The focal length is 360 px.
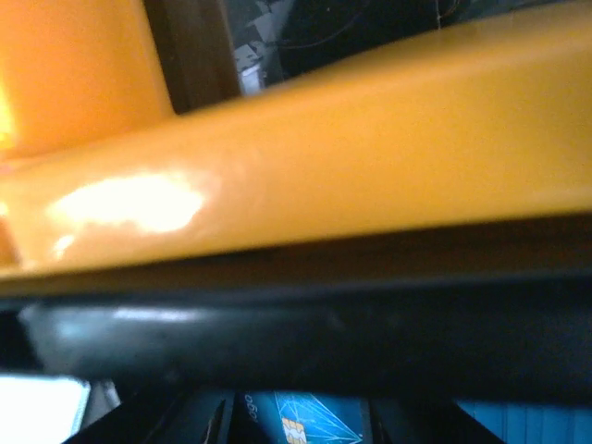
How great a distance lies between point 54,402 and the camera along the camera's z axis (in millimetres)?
163

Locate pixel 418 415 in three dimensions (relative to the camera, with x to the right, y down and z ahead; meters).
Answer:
(0.019, 0.030, 0.055)

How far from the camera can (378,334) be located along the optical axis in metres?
0.040

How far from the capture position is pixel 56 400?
162 millimetres

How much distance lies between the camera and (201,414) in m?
0.067

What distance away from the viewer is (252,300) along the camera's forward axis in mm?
43

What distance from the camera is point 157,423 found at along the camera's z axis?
2.02 inches

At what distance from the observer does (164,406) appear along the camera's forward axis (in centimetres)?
5.5

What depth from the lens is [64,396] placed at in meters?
0.159

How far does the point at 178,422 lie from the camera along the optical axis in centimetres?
5.5

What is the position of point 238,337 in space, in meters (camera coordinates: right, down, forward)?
(-0.007, 0.014, 0.044)
